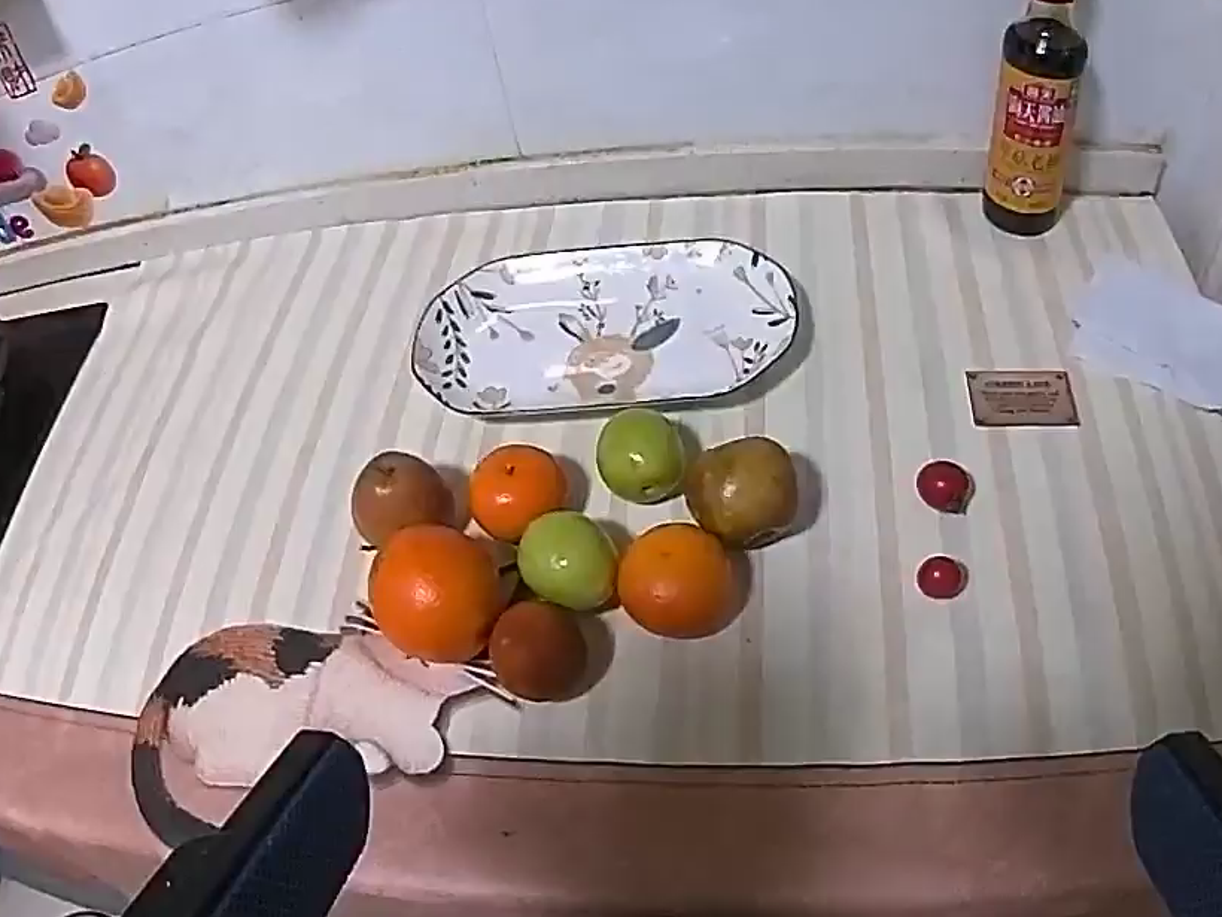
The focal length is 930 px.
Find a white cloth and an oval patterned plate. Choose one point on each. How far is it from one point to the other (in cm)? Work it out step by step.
White cloth: at (1182, 343), depth ≈ 59.5 cm
Oval patterned plate: at (611, 331), depth ≈ 63.8 cm
Offset in the image plane ≈ 40.1 cm
Depth offset = 63.8 - 59.5 = 4.3 cm
Total distance = √(offset in the image plane² + depth offset²) = √(40.1² + 4.3²) = 40.3 cm
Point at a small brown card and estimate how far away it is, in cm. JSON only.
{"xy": [1021, 398], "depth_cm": 59.4}
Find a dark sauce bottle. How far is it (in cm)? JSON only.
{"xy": [1036, 105], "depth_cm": 58.9}
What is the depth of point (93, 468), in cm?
60.4
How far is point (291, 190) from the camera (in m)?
0.721
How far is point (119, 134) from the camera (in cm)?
64.7
